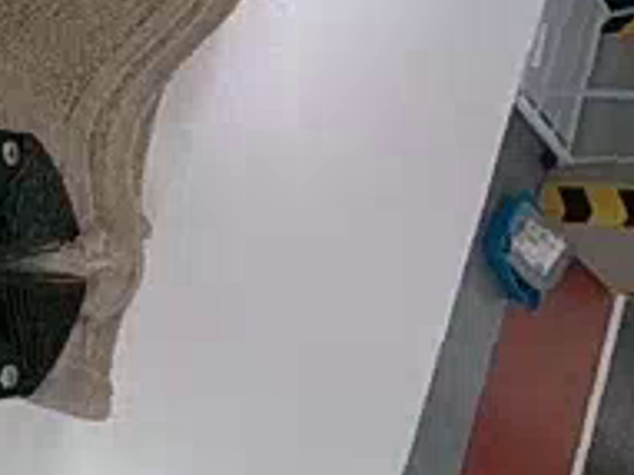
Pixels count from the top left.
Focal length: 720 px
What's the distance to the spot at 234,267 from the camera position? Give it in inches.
Approximately 12.9 in.
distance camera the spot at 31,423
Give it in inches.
Roughly 10.4 in.
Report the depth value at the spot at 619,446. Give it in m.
It's 3.102 m away.
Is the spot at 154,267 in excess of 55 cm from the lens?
No
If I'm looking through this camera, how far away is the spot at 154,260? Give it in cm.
Maybe 29.6 cm.
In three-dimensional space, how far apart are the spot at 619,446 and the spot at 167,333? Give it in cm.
Roughly 324.2 cm.
